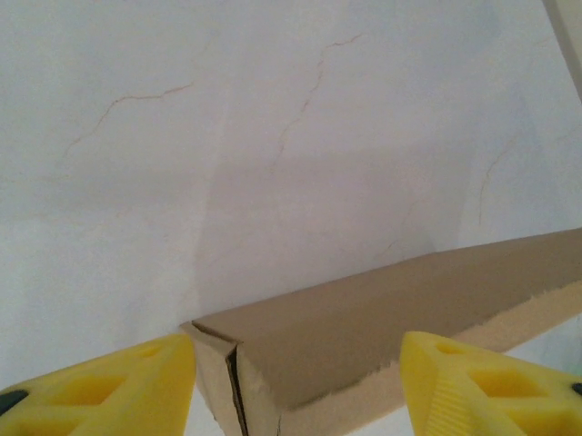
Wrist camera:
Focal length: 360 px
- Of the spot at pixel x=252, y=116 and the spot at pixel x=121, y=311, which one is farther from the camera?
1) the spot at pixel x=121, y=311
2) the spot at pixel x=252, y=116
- 2) the spot at pixel x=252, y=116
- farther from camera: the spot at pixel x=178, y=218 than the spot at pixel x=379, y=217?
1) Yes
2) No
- 2) No
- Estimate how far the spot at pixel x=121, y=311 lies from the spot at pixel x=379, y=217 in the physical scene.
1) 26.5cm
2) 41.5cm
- 1) 26.5cm
